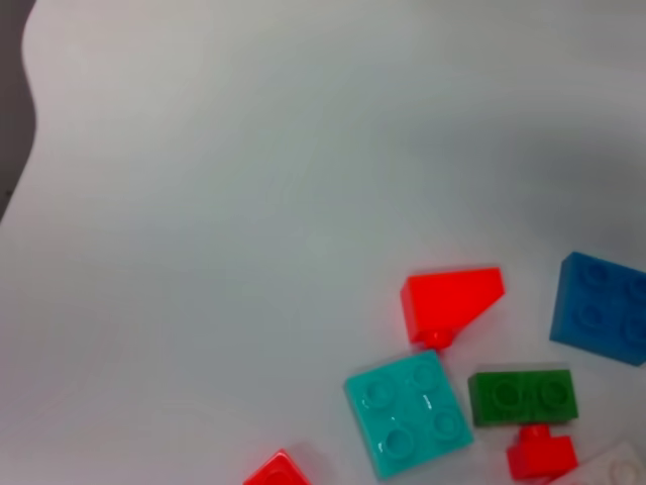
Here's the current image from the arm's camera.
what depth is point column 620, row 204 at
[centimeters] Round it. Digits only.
23
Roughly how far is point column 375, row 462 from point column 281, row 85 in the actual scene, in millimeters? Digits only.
145
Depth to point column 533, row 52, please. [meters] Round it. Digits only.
0.26
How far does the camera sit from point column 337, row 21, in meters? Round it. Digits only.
0.26
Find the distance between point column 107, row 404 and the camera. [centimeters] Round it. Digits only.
19
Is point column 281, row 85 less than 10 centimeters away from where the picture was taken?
No
